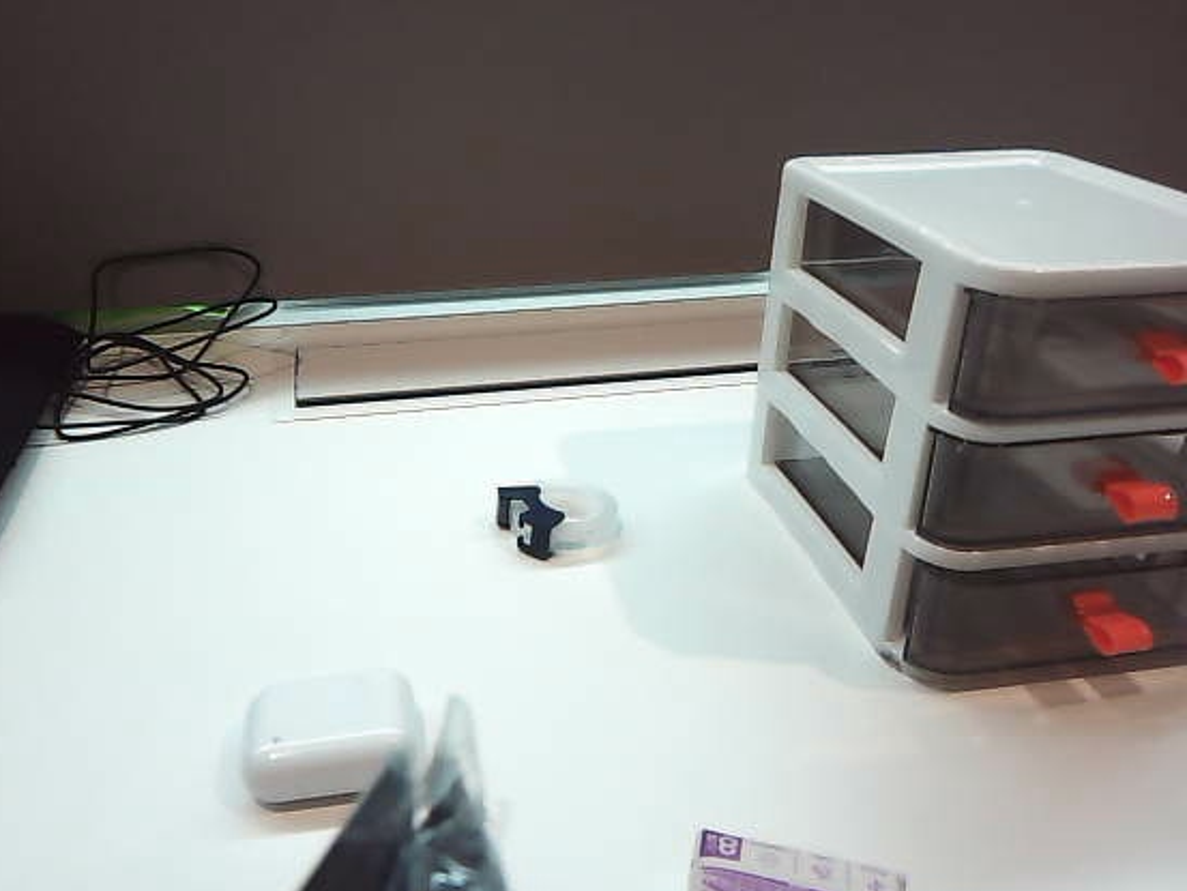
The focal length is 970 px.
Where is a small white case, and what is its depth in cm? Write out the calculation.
Pixel: (327, 733)
Edges: (240, 749), (422, 729)
Span in the image = √((422 - 240)² + (749 - 729)²) = 183 px
Physical span ≈ 5.5 cm
Depth = focal length × physical span / span in the image = 970 × 5.5 / 183 = 29.2 cm
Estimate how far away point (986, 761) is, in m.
0.322
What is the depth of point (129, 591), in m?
0.390
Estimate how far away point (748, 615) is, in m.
0.387
